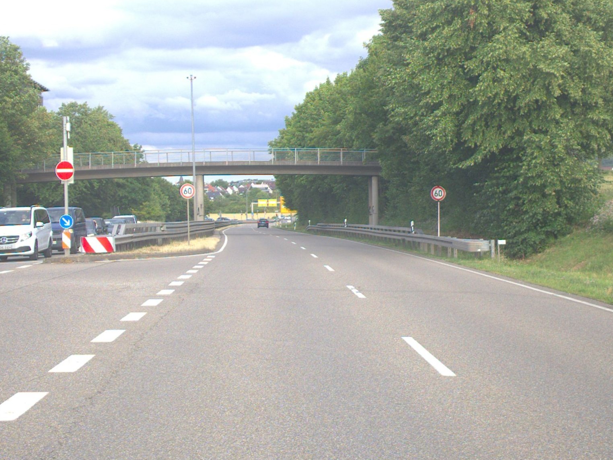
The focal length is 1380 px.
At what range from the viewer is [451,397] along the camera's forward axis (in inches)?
453

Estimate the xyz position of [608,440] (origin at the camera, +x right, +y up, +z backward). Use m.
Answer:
(2.04, -1.41, -9.36)

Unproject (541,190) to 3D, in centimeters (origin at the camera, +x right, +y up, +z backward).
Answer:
(803, 136, -4733)

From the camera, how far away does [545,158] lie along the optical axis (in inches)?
1818

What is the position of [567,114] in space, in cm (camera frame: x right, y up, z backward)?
(870, 382, -4606)

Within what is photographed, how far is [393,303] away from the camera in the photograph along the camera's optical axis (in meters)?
23.4

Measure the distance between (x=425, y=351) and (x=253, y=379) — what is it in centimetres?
333

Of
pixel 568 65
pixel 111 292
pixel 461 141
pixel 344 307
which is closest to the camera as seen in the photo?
pixel 344 307

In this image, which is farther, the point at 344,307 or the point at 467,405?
the point at 344,307

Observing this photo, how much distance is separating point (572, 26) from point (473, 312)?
28.6 m

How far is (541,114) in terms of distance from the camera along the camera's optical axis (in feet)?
155

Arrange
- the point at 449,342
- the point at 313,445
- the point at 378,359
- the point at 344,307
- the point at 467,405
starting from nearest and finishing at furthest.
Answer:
the point at 313,445, the point at 467,405, the point at 378,359, the point at 449,342, the point at 344,307

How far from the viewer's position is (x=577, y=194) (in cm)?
4691

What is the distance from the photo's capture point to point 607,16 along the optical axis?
1897 inches

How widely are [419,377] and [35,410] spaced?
3950mm

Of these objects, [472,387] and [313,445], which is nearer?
[313,445]

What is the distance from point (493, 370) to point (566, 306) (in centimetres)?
941

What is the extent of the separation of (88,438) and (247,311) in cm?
1160

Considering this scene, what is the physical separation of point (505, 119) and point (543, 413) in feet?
123

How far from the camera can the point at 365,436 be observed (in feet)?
30.9

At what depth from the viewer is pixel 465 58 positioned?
4772 cm

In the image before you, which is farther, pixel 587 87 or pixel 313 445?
pixel 587 87

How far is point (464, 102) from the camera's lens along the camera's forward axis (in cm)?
4752
